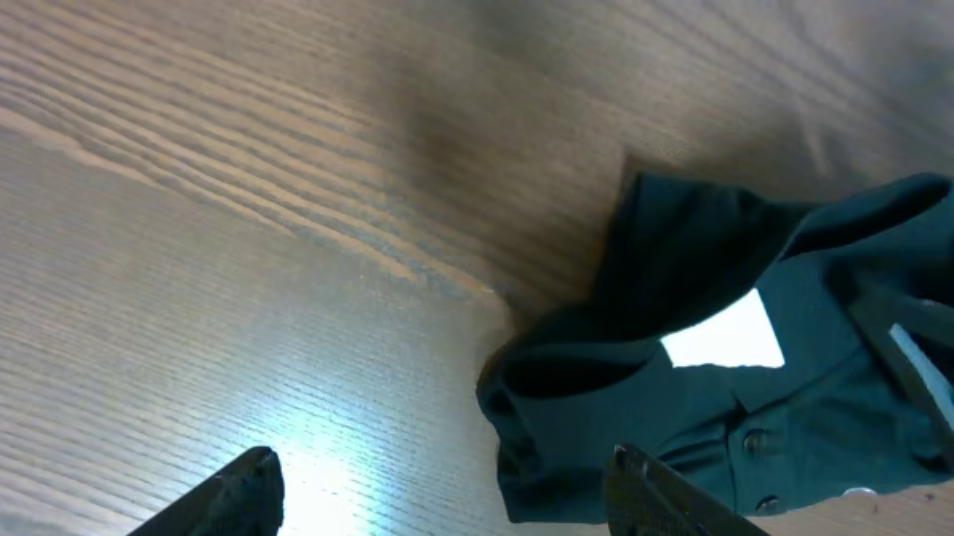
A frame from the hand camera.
**Is the gripper going to be short of the black garment at 796,432 even after moving 7.7 cm in the direction it points? Return a boolean.**
True

**In this wrist-cam shot, is the black garment at 796,432 on the left or the right side of the fingers?**
Right

